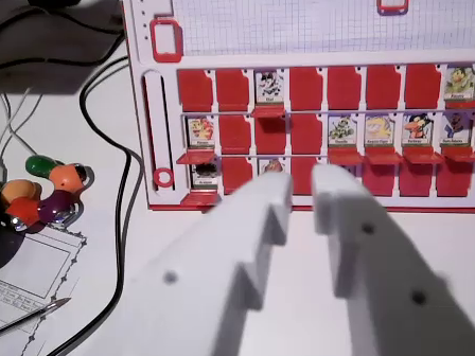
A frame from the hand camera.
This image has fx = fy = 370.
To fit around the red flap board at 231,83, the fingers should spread 2.7 cm.
